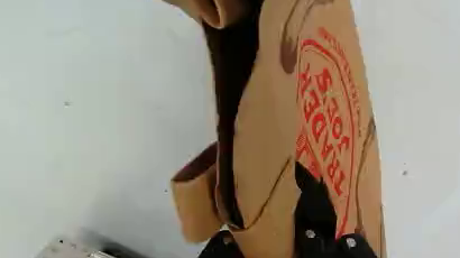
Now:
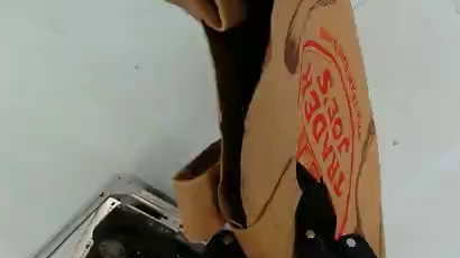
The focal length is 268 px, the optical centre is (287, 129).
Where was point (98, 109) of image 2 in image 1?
[30, 157]
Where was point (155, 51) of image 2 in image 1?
[84, 82]
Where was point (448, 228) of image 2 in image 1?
out of view
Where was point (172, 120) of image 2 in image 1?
[120, 164]
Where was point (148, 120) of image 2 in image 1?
[92, 166]
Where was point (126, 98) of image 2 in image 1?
[60, 142]
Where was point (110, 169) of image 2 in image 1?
[58, 225]
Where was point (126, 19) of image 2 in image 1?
[41, 46]
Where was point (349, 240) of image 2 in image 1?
on the gripper
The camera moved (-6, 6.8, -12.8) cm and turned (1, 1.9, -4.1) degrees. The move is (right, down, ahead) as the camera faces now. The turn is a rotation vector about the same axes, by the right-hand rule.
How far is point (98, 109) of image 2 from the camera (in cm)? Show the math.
Same point in image 1: (30, 157)
Lens distortion: too large to triangulate
Depth by eye ≈ 57.3 cm
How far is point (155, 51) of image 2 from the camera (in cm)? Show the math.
Same point in image 1: (84, 82)
Lens distortion: small
With the camera's turn undone = (84, 82) rotated by (-1, -1.9, 4.1) degrees = (74, 71)
Shift in x = 74 − 155 = -81 px
Pixels from centre = 74 − 287 = -213 px
Depth = (focal length × move right − pixels from centre × move ahead) / shift = (268 × (-6) − (-213) × (-12.8)) / (-81) = (-1608 − 2726.4) / (-81) = -4334.4 / (-81) = 53.5 cm
